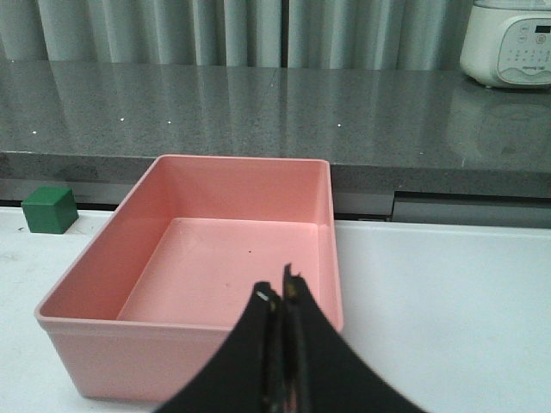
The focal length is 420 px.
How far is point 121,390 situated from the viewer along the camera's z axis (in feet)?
1.21

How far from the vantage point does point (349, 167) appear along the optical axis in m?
0.60

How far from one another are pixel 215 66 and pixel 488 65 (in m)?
0.64

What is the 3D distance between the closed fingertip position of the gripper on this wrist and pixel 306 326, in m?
0.03

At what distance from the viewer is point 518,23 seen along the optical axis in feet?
2.74

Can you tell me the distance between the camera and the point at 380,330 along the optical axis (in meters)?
0.45

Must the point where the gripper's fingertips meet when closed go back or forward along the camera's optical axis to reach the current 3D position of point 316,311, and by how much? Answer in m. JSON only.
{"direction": "back", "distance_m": 0.023}

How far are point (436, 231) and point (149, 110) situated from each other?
54.4 cm

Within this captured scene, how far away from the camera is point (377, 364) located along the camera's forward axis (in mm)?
414

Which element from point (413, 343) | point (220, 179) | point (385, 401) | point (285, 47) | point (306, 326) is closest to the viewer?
point (385, 401)

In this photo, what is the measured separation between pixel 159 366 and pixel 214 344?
57 millimetres

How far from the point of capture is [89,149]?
0.64m

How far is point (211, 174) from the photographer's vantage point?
599 millimetres

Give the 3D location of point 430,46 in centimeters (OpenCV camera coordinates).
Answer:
(40.7, -38.5, 109.9)

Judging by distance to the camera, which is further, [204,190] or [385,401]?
[204,190]

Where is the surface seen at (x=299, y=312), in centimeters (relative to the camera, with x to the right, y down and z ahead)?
(0.6, 2.5, 9.3)

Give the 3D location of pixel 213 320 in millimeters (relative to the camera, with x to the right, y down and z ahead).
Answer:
(-63, 134, 458)

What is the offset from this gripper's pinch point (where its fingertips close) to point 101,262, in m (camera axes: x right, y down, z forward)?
(-0.175, 0.035, 0.312)

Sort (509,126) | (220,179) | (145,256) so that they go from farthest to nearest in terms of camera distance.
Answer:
(509,126) → (220,179) → (145,256)

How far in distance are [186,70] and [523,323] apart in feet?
2.98

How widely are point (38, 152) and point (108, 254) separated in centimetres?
28.2

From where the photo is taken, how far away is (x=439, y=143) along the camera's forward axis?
26.17 inches

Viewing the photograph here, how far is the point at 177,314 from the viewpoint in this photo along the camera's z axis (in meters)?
0.47

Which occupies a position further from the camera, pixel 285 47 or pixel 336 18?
pixel 285 47

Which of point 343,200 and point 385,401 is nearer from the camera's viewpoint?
point 385,401

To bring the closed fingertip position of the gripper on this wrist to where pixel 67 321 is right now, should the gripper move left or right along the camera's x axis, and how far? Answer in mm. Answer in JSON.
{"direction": "left", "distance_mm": 159}

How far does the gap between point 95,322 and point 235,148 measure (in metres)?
0.37
